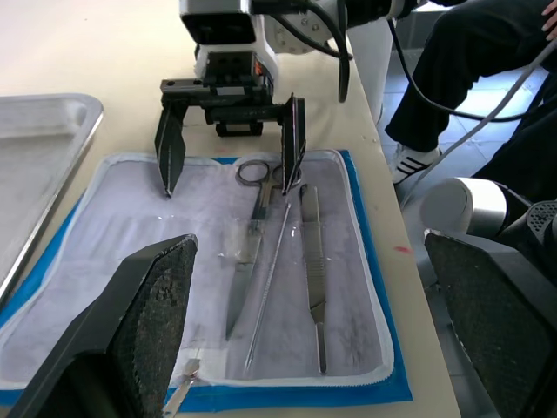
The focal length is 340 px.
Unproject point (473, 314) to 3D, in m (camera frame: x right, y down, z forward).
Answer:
(0.044, 0.025, 0.078)

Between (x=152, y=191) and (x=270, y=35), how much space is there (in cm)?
16.7

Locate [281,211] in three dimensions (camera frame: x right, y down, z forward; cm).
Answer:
(0.2, 0.3, 20.8)

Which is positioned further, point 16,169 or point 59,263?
point 16,169

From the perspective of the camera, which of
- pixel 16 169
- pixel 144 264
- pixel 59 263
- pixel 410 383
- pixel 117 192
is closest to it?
pixel 144 264

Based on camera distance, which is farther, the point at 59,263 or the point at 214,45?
the point at 214,45

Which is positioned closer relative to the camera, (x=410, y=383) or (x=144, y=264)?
(x=144, y=264)

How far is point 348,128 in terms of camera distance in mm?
278

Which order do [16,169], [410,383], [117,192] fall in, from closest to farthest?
[410,383] < [117,192] < [16,169]

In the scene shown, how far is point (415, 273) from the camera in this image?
176 mm

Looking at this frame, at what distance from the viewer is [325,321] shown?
0.156 m

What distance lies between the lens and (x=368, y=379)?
0.447 ft

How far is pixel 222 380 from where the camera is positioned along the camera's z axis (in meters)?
0.138

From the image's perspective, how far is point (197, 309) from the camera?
0.529 feet

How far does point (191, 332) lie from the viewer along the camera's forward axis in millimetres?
153

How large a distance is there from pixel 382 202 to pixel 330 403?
0.123 metres

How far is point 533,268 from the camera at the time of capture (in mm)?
69

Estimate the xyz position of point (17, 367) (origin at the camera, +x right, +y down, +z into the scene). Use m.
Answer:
(-0.102, 0.063, 0.132)

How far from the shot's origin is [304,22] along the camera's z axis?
27.1cm

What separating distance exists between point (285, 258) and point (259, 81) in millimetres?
124

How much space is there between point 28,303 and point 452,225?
0.373 meters

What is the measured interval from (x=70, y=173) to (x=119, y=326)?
0.222 m

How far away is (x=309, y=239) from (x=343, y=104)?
0.163 m
